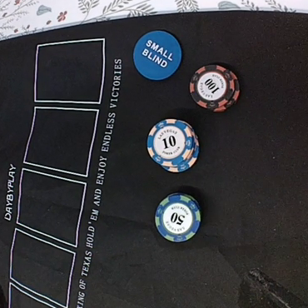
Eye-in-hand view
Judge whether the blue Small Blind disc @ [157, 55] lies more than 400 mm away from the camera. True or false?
false
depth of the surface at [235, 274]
about 222 mm
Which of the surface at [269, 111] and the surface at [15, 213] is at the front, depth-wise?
the surface at [269, 111]
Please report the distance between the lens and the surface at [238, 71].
about 239 mm
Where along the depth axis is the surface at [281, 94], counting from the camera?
about 224 mm
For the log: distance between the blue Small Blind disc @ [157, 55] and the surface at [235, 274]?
about 210 mm
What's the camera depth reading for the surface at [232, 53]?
about 241 mm
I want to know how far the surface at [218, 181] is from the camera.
about 238 mm
